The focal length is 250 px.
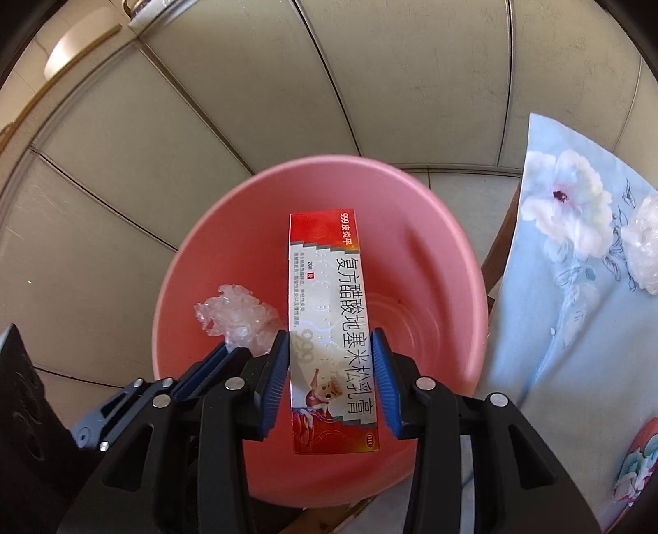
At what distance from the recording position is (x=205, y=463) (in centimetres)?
4.3

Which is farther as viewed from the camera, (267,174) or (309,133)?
(309,133)

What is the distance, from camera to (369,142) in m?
0.607

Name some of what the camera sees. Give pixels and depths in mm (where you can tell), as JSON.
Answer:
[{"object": "bin", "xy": [432, 247], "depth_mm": 118}, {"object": "light blue flowered cloth", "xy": [555, 308]}]

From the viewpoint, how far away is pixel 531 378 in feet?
0.236

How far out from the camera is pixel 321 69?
16.20 inches

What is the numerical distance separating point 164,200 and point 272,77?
0.385m

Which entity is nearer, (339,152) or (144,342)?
(144,342)

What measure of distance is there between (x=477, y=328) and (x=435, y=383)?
0.086ft

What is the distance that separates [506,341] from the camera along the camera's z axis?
0.083m

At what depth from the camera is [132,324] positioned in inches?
16.96

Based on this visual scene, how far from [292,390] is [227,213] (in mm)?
144

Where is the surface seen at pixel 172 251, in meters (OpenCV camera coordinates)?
(-0.388, -0.048, 0.539)

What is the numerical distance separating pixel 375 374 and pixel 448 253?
0.205ft

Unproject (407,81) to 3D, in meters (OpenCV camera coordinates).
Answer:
(0.163, -0.399, 0.404)

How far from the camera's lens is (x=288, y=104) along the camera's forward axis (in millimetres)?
516

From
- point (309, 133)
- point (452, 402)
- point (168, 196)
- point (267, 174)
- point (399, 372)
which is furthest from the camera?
point (309, 133)

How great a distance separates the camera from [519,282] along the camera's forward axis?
9.0cm
